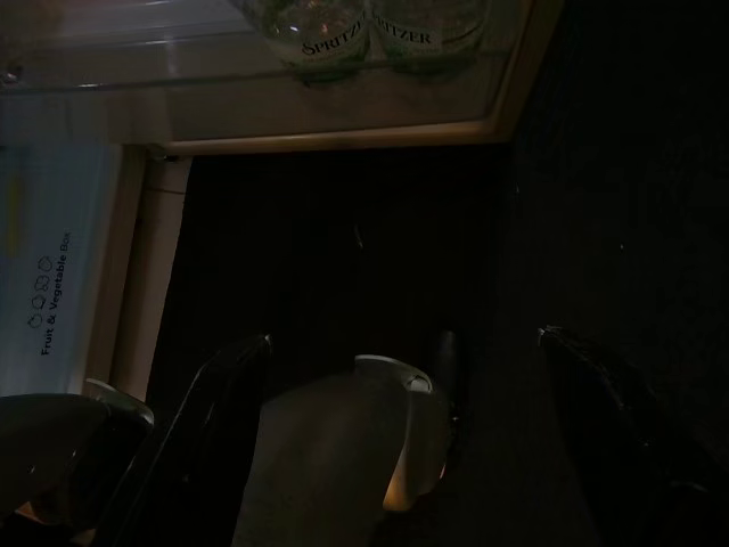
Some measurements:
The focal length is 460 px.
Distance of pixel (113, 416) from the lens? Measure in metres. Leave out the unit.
0.319
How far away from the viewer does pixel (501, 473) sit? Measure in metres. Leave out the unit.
0.564
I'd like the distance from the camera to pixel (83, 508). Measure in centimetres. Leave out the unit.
28.9
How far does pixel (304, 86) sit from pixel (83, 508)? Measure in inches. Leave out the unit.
12.3
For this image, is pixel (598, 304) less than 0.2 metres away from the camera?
no
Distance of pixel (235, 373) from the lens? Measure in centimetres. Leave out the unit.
8.4
